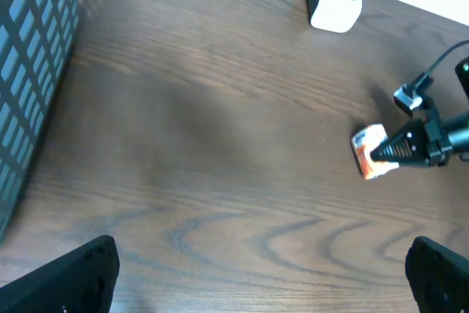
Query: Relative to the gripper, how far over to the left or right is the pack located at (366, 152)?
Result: Right 6.5 inches.
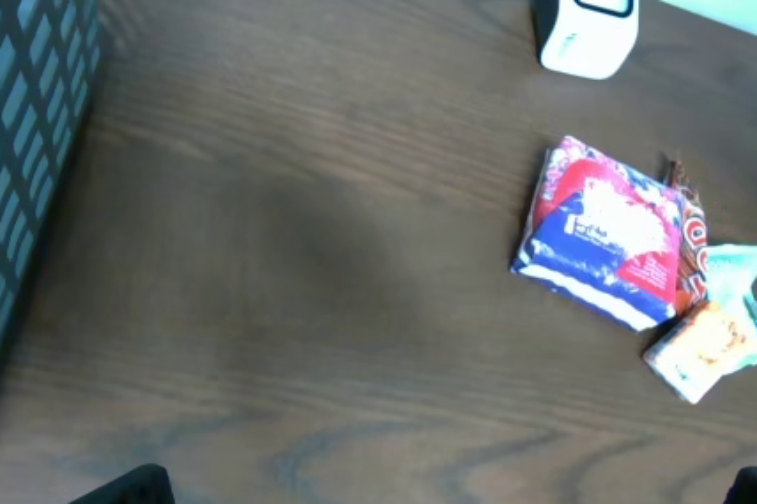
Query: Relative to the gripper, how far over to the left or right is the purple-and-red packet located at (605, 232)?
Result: Right 4.9 inches.
